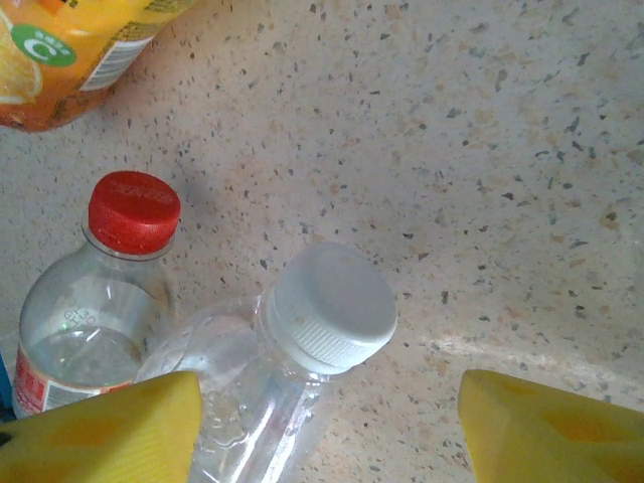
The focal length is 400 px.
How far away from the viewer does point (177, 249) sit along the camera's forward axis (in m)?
0.189

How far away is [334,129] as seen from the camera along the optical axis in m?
0.127

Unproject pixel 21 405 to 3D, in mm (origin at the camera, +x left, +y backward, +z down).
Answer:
(141, -183, 75)

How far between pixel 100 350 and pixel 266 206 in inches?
3.81

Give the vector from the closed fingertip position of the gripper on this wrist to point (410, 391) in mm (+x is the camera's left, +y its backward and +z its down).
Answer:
(-29, -44, 16)

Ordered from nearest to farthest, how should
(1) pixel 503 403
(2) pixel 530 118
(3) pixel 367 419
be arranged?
(1) pixel 503 403 → (2) pixel 530 118 → (3) pixel 367 419

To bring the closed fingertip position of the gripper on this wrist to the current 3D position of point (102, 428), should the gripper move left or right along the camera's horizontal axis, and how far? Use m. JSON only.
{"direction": "left", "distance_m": 0.039}

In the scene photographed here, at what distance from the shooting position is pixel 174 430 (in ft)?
0.261

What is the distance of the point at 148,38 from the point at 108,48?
1.4 centimetres

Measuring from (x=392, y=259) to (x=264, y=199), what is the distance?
5.5 centimetres

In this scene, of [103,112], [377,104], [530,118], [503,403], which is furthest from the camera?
[103,112]

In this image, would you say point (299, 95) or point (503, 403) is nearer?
point (503, 403)

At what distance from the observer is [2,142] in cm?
26.7

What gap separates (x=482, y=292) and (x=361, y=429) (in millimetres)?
77

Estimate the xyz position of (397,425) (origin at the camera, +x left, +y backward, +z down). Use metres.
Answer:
(-0.027, -0.143, 0.066)

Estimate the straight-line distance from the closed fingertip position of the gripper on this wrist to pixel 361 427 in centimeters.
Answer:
7.2

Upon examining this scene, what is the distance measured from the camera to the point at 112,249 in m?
0.134

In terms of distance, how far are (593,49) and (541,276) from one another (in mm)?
55

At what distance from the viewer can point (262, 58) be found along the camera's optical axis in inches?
5.31

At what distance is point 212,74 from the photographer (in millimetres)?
149

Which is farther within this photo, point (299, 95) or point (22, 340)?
point (22, 340)

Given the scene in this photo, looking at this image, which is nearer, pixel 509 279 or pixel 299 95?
pixel 509 279

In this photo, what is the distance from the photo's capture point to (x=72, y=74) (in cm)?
13.7

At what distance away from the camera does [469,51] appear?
100 millimetres

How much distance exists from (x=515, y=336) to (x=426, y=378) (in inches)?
1.34

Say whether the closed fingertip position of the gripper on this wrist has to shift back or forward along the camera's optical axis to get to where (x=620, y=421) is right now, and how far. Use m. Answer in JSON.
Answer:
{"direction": "back", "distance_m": 0.027}

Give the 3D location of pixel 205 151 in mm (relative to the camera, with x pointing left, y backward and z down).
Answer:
(48, -162, -39)
